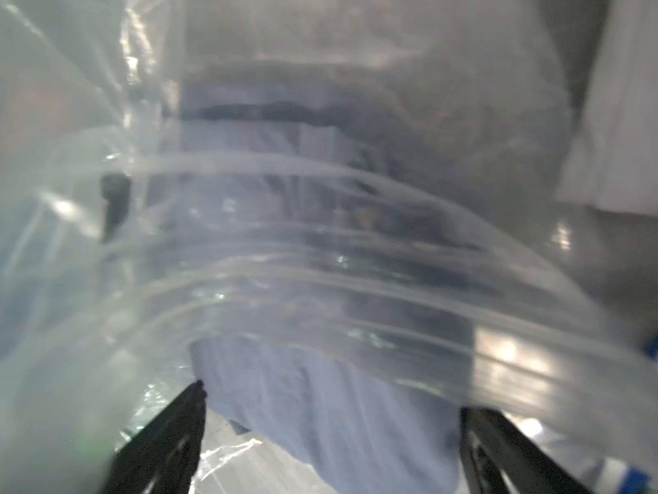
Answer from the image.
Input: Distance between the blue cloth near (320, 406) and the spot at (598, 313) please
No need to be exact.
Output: Measured point to point, the blue cloth near (320, 406) and the spot at (598, 313) are 11 centimeters apart.
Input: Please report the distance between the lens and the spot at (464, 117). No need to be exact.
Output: The depth at the spot at (464, 117) is 10 centimeters.
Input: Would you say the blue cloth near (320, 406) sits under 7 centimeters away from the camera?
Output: no
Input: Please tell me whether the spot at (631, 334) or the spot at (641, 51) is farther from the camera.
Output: Between the spot at (631, 334) and the spot at (641, 51), the object deeper in the scene is the spot at (631, 334).
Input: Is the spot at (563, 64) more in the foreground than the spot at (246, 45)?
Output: yes
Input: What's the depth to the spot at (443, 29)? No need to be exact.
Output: The distance from the camera to the spot at (443, 29) is 9 centimeters.
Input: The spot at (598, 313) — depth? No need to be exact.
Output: The spot at (598, 313) has a depth from the camera of 9 centimeters.
